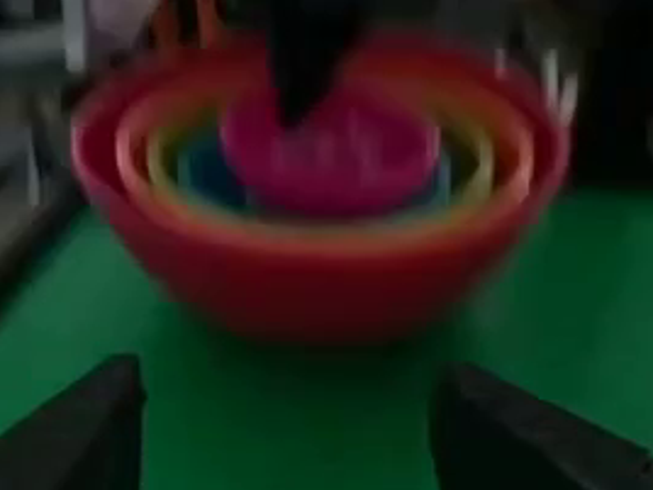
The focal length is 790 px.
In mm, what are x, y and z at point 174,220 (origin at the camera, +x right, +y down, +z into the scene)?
(-68, -11, 347)

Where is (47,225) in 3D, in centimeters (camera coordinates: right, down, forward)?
(-19.1, -1.3, 52.3)

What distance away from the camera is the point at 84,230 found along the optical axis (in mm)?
535

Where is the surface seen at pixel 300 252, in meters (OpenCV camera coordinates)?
(-0.012, 0.003, 0.331)

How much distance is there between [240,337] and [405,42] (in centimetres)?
21.7

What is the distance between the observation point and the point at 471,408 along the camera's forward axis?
0.304ft

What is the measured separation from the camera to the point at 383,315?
1.240 ft

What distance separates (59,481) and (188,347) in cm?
38.0

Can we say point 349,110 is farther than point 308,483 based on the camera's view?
Yes

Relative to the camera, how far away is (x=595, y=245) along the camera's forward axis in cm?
53.0

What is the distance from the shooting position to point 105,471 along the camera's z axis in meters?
0.079

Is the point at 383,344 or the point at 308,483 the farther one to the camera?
the point at 383,344

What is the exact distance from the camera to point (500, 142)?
17.83 inches

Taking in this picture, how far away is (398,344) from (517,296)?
0.086m

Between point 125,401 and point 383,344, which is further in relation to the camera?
point 383,344

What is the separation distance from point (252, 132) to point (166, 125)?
52mm

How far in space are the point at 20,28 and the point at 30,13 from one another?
40 mm

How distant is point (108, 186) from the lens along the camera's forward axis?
40.0 cm

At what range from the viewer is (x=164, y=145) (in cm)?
45.8

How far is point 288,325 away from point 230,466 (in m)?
0.073

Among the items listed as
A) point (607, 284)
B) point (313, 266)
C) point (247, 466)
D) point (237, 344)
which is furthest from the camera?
point (607, 284)

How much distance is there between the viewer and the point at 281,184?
1.387ft

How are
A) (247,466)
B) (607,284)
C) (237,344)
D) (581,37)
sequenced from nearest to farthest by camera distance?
1. (247,466)
2. (237,344)
3. (607,284)
4. (581,37)
